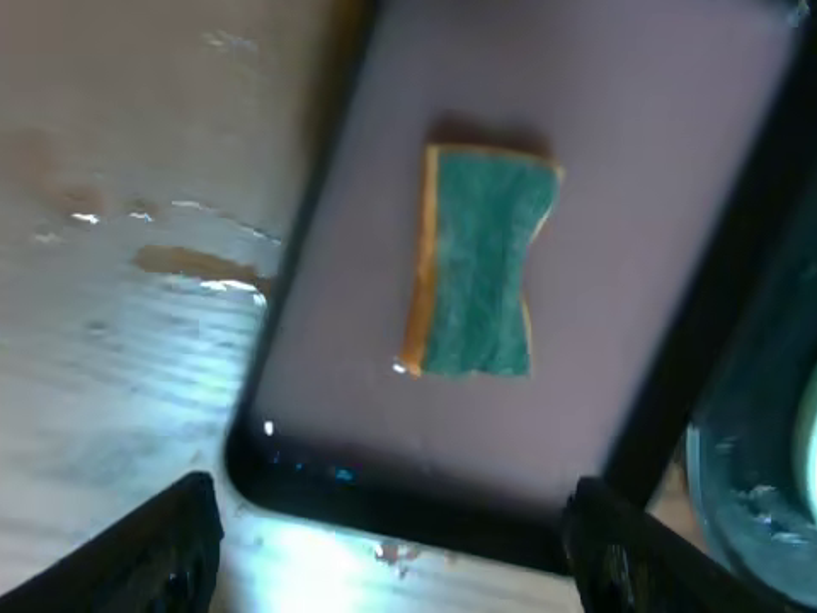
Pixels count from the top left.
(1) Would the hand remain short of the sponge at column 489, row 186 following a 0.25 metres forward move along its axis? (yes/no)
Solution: No.
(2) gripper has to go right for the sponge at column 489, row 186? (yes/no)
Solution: Yes.
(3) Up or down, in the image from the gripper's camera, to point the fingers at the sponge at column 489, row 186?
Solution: Up.
